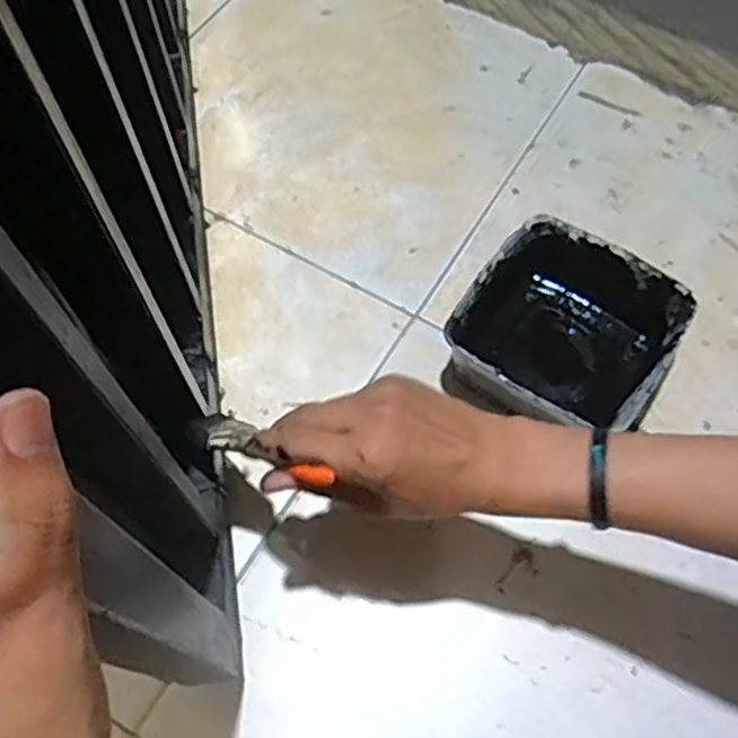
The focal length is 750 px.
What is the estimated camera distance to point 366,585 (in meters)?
0.572

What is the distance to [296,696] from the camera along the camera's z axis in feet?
1.756

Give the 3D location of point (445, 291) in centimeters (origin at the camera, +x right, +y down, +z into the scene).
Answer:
(7.1, -7.2, 69.7)

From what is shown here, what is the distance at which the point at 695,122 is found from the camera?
801mm

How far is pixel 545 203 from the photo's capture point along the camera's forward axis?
742 millimetres

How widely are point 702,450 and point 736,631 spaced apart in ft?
0.821

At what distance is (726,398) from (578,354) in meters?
0.128

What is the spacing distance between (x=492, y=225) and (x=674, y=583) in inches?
14.15

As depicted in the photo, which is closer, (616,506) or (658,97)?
(616,506)

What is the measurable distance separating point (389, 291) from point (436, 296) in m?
0.043

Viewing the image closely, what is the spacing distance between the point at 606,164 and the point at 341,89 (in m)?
0.293

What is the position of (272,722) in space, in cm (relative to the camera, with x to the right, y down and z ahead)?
(-6.8, 24.9, 52.7)

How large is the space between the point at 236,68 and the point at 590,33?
43.3 centimetres

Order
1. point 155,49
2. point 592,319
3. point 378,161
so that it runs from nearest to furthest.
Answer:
1. point 592,319
2. point 378,161
3. point 155,49

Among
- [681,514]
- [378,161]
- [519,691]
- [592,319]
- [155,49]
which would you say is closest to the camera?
[681,514]

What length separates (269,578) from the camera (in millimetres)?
575

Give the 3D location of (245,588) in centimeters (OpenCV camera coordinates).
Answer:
(-9.4, 16.7, 57.1)

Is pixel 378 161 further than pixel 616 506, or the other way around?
pixel 378 161

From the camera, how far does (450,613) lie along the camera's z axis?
56.2cm

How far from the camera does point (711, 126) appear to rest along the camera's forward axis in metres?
0.801

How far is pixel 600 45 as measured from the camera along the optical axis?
0.889 metres

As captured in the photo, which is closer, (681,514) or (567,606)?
(681,514)

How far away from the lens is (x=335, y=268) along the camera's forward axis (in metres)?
0.707
